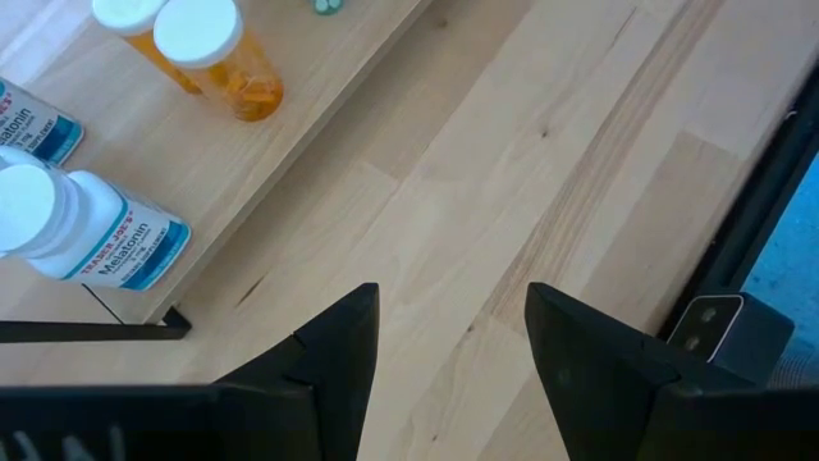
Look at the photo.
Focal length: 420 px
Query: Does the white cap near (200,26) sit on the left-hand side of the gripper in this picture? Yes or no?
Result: Yes.
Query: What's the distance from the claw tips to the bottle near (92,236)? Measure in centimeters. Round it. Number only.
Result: 18
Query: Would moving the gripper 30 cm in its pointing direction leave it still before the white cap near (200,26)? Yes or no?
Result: No.
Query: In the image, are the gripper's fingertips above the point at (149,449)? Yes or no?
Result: Yes.
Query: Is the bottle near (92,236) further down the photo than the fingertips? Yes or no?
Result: No.
